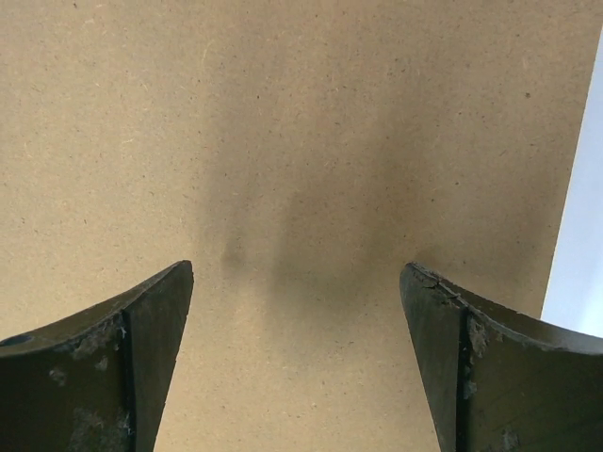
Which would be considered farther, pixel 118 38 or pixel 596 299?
pixel 596 299

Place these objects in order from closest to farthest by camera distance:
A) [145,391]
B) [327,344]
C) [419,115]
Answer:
[145,391] → [419,115] → [327,344]

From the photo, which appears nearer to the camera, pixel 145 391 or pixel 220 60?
pixel 145 391

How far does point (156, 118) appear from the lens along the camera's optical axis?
0.529ft

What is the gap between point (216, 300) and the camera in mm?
170

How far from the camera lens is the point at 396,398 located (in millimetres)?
159

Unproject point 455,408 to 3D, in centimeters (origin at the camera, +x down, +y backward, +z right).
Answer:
(4.9, -10.0, 4.2)

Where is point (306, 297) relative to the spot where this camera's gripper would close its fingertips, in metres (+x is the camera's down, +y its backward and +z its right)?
(0.013, -0.011, 0.005)

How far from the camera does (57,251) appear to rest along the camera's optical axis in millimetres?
183

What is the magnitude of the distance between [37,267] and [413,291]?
18.4cm

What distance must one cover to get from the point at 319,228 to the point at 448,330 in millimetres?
68

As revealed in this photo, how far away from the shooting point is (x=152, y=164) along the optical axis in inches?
6.50

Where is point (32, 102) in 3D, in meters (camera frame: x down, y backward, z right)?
(-0.059, -0.173, -0.127)

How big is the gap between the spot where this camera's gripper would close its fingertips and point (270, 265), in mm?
16

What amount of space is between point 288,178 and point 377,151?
3.7cm

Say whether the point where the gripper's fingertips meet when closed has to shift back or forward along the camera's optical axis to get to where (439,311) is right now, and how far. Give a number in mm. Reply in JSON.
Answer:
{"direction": "back", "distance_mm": 40}

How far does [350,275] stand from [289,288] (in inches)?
1.07

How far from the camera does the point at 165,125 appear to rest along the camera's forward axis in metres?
0.161

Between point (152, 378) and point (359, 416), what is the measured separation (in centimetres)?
9.8

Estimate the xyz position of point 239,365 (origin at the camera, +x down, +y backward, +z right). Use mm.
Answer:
(65, -173, -28)

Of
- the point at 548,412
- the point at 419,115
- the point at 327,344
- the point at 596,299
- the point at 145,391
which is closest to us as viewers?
the point at 548,412

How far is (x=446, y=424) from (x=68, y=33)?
8.38 inches

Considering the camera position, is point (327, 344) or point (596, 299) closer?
point (327, 344)

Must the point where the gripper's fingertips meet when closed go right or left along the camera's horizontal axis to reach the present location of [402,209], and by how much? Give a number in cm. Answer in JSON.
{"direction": "right", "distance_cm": 4.3}

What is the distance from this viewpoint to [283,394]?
0.171 m

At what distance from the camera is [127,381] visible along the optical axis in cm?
9.4

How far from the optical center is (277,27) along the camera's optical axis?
0.475ft
